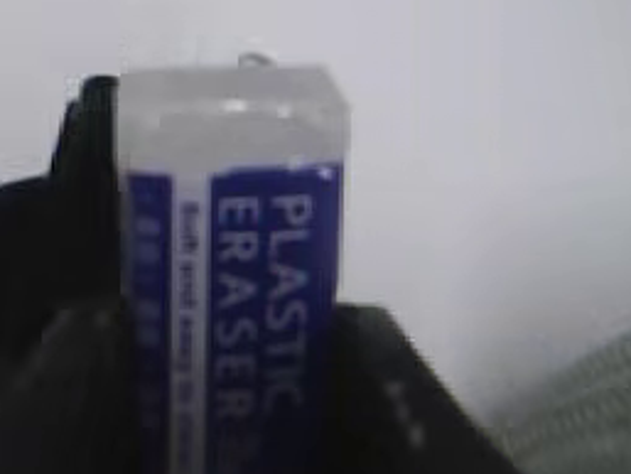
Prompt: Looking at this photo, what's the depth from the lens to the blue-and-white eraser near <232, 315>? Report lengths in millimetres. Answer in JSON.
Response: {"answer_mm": 105}

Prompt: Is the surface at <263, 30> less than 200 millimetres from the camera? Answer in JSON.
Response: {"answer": false}

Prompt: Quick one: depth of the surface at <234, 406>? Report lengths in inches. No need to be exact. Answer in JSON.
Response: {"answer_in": 4}

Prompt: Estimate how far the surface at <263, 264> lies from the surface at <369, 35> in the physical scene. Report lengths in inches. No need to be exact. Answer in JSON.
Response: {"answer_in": 8}

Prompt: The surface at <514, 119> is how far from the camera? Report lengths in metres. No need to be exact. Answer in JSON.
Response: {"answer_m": 0.32}

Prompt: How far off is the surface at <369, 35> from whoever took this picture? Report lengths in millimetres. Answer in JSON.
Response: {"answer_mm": 308}

